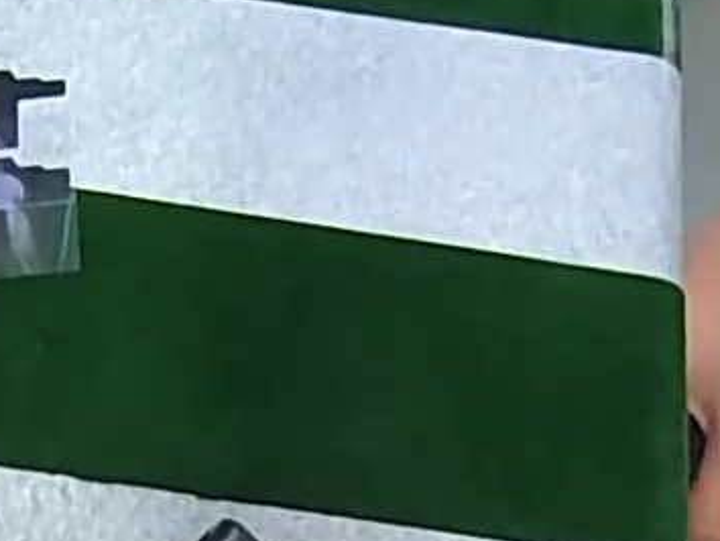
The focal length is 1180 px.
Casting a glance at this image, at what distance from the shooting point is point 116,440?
21.4 cm

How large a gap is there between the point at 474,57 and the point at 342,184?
42 millimetres

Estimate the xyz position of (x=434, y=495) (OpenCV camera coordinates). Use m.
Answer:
(0.013, 0.040, 0.215)

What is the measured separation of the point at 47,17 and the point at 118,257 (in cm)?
6.0

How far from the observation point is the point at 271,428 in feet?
0.714

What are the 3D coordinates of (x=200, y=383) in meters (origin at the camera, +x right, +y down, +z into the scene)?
(-0.030, 0.021, 0.219)

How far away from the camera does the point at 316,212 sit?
0.236 meters

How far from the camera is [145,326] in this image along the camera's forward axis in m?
0.224

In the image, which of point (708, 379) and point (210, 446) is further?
point (708, 379)

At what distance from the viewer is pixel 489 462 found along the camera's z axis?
21.7 cm

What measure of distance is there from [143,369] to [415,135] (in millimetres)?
74

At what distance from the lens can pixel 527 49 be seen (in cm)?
25.5

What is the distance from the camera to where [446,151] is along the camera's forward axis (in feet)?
0.799

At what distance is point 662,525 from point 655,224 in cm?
5.9

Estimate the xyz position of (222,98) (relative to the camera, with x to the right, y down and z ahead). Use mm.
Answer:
(-29, -36, 245)

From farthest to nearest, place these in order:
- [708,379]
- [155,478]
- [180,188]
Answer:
[708,379] > [180,188] > [155,478]

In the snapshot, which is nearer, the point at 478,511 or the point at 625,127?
the point at 478,511

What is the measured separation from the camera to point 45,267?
0.747ft

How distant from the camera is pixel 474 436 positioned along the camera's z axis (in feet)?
0.719

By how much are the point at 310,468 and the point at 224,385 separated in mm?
22

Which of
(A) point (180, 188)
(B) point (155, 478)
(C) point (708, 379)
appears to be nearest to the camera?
(B) point (155, 478)

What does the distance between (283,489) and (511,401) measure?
45mm

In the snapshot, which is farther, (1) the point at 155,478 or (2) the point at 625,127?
(2) the point at 625,127
